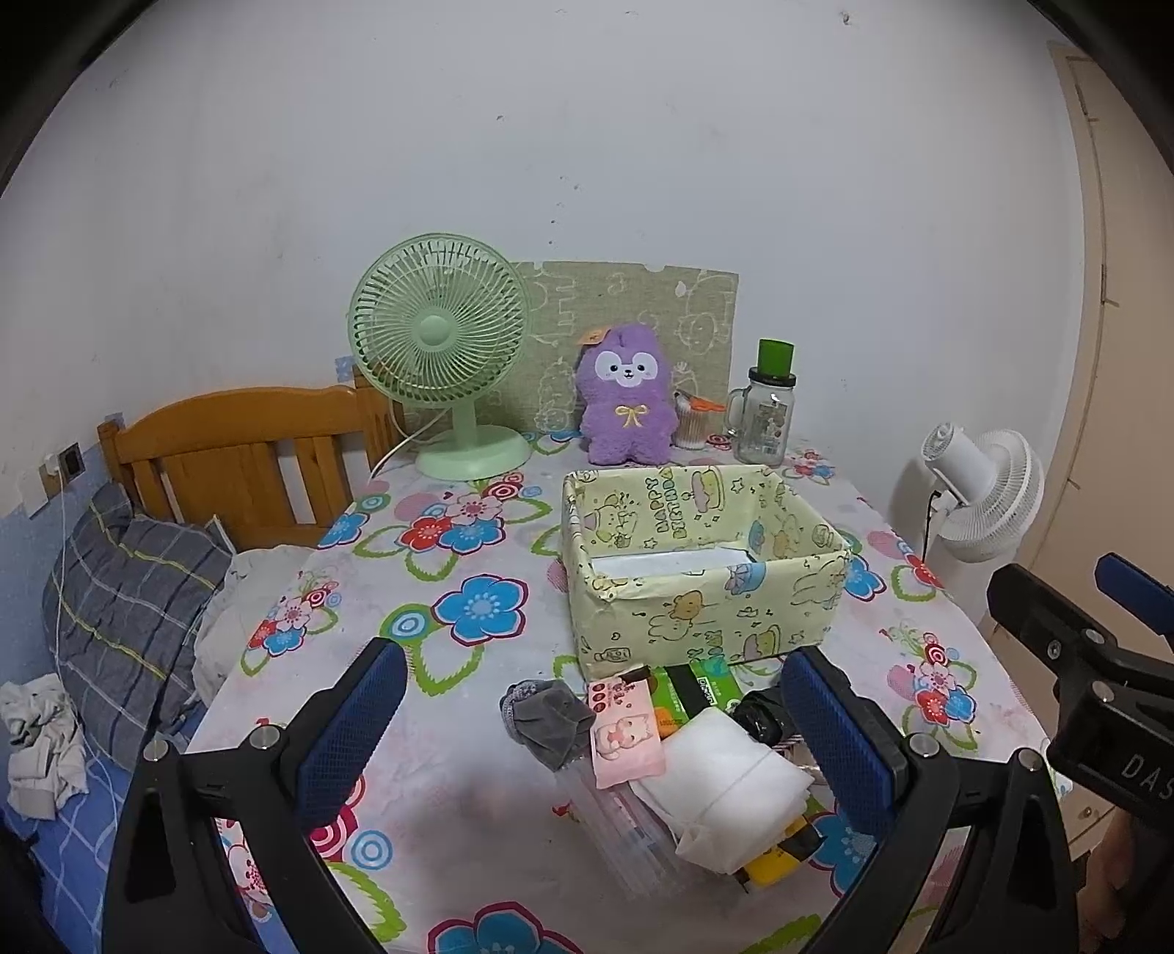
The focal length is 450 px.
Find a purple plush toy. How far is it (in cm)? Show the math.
Position in the image: (628, 401)
Edges: (576, 396), (673, 392)
Size in the image = √((673 − 576)² + (396 − 392)²) = 97 px
Physical size ≈ 14.5 cm
Depth = focal length × physical size ÷ size in the image = 450 × 14.5 ÷ 97 = 67.3 cm
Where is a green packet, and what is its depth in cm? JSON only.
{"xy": [698, 690], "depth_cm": 28.0}
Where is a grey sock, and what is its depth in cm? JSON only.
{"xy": [547, 716], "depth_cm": 24.4}
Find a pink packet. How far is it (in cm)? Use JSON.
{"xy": [624, 738], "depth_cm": 23.4}
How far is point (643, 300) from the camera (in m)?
0.661
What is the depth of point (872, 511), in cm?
53.8
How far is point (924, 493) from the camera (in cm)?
84.2
